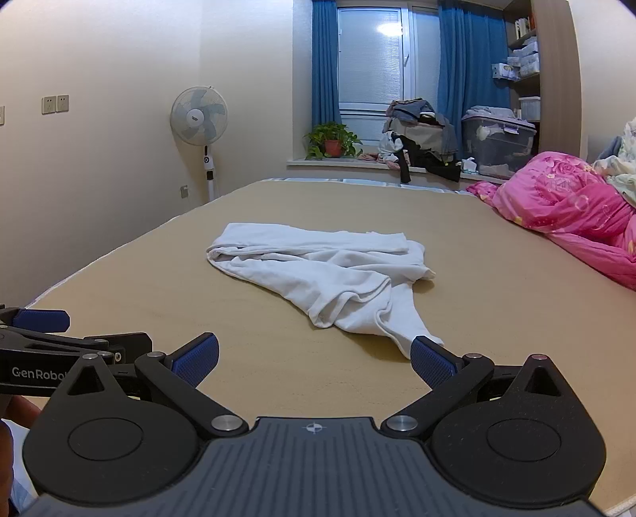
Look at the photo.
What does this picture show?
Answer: A black gripper with blue pads is in front of a wide tan surface with a crumpled white cloth on it, in a room with a fan, a window with blue curtains and pink bedding.
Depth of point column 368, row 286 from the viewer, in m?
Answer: 0.48m.
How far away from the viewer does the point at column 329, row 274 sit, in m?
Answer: 0.50m.
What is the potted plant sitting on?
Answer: The window ledge
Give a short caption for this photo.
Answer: Gripper facing a crumpled white cloth
